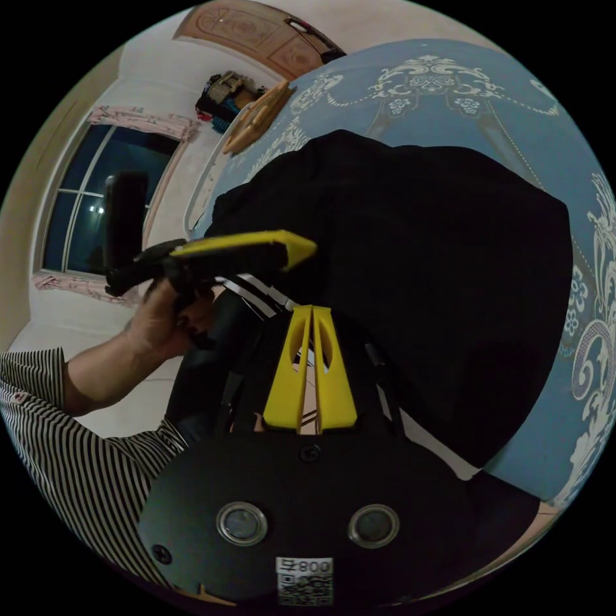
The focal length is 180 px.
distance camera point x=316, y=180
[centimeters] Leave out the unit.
34.1
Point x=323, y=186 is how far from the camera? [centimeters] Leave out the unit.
31.7
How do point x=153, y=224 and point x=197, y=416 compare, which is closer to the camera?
point x=197, y=416
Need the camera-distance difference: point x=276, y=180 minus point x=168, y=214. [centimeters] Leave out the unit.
-274.5
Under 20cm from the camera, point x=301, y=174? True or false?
False.
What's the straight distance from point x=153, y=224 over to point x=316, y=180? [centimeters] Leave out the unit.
476.3
